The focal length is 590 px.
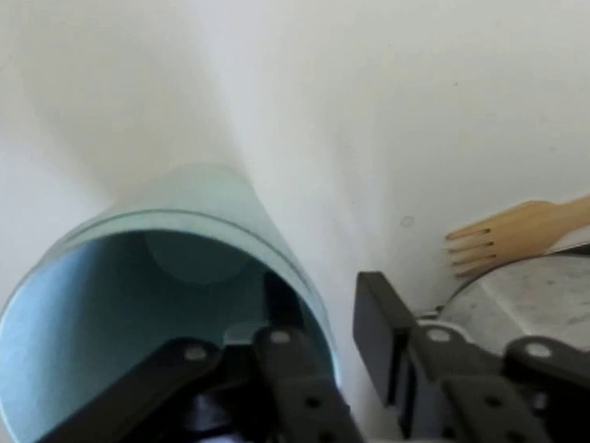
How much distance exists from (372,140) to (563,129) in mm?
83

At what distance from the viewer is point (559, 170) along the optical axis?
28.3 cm

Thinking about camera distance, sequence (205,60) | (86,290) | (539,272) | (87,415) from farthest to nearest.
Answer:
(205,60) > (539,272) > (86,290) > (87,415)

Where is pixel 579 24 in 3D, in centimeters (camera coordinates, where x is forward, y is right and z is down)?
(26.5, 11.6, -8.1)

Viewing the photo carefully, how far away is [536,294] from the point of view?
212 mm

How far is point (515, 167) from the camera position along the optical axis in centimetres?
28.2

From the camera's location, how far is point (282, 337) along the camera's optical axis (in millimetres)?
127

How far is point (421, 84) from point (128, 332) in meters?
0.16

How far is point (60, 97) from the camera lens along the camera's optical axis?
25.5 cm

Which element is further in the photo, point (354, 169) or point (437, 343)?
point (354, 169)

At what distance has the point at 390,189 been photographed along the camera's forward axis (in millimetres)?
280

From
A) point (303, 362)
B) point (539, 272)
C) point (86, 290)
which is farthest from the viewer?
point (539, 272)

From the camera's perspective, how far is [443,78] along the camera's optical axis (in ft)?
0.88

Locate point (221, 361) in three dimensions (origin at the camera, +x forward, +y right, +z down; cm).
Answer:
(11.9, -1.5, 2.9)

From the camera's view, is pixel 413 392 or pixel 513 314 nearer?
pixel 413 392

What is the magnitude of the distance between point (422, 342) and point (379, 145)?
0.16 meters

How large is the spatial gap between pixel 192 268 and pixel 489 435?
20.6 cm

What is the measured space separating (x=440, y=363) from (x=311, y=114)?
0.17 metres

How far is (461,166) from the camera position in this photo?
0.28m

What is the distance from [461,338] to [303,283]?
0.04m

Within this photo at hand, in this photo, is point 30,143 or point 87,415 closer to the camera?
point 87,415

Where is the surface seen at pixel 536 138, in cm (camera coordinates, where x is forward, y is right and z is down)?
(27.8, 10.5, -3.6)

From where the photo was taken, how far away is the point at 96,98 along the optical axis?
25.7 centimetres
